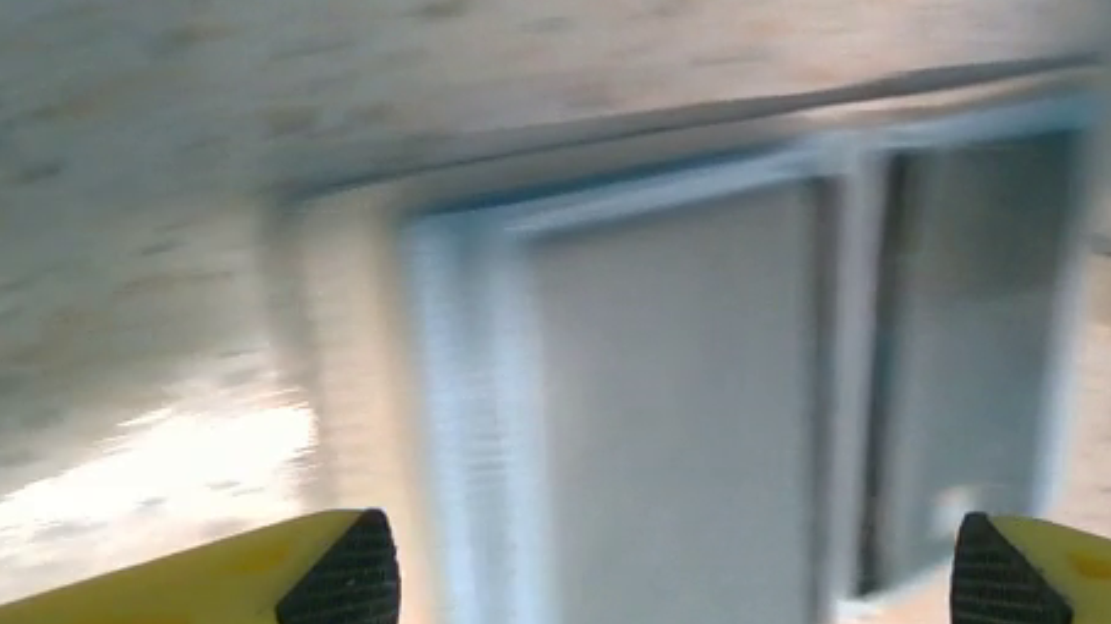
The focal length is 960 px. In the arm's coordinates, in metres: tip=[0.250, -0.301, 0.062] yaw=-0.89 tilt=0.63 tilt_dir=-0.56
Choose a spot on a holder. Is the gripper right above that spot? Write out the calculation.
Holder: pixel (708, 436)
Where the gripper would land: (472, 372)
Offset right in the image ≈ 0.039 m
Offset up in the image ≈ -0.021 m
Image right, in the arm's axes = (cos(yaw), sin(yaw)) = (cos(-0.89), sin(-0.89)) = (0.629, -0.777)
Image up, in the arm's axes = (-sin(yaw), cos(yaw)) = (0.777, 0.629)
Move = offset right × image right + offset up × image up = 0.039 × (0.629, -0.777) + (-0.021) × (0.777, 0.629) = (0.008, -0.044) m
New position = tip + move = (0.250, -0.301) + (0.008, -0.044) = (0.258, -0.345) m
Distance to move = √(0.008² + (-0.044)²) = 0.045 m
Lined up (within 0.02 m)? 0.045 ≥ 0.02, so no
